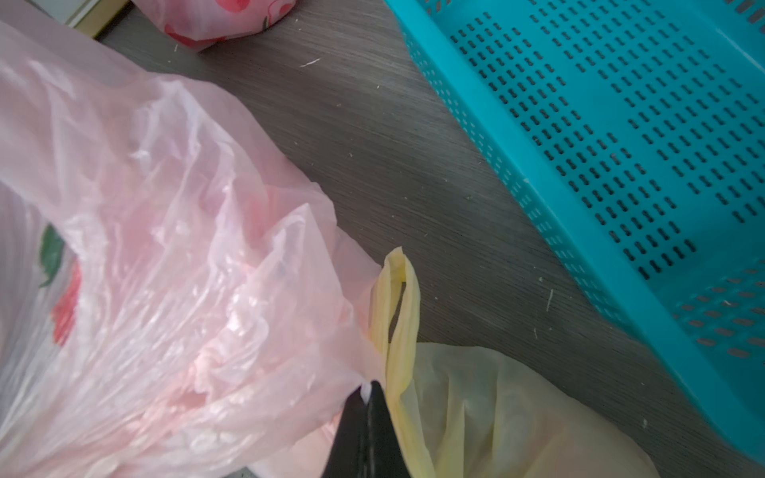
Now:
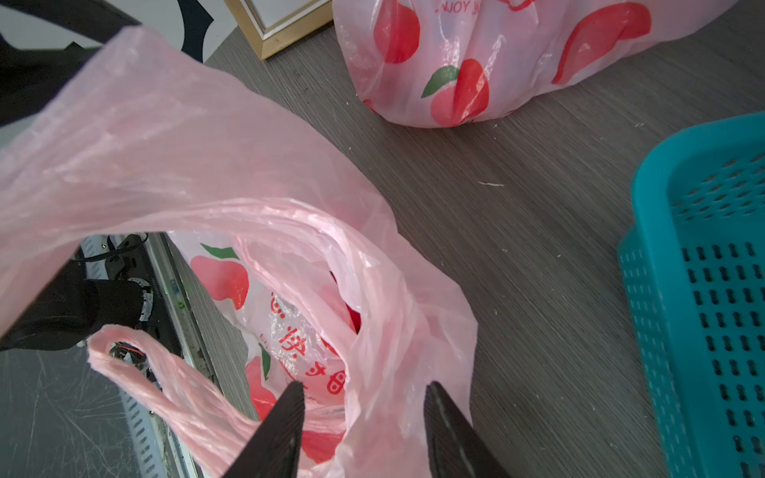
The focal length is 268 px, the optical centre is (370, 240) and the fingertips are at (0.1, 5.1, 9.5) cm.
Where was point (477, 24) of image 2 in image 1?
out of view
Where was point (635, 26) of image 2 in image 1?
out of view
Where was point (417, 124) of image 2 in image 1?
[218, 27]
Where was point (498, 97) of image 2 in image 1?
out of view
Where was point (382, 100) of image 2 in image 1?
[179, 21]
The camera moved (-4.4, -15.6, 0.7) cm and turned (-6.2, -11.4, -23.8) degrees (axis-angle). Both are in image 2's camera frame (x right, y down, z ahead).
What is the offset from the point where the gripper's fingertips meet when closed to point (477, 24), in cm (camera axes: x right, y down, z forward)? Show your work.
Same point in image 1: out of view, so can't triangulate
Depth ≈ 17.6 cm
Right of the camera ≈ 7.1 cm
Down from the camera ≈ -13.3 cm
Offset = (right, down, depth) - fingertips = (7.1, -13.3, 17.6) - (0.1, 5.1, 9.5) = (7.0, -18.4, 8.1) cm
If I closed now, would that point be between the fingertips? no
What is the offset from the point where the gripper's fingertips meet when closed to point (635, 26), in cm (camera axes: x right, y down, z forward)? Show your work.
Same point in image 1: out of view, so can't triangulate
Depth ≈ 16.9 cm
Right of the camera ≈ 16.8 cm
Down from the camera ≈ -12.6 cm
Offset = (right, down, depth) - fingertips = (16.8, -12.6, 16.9) - (0.1, 5.1, 9.5) = (16.7, -17.7, 7.4) cm
If I closed now, would that point be between the fingertips? no
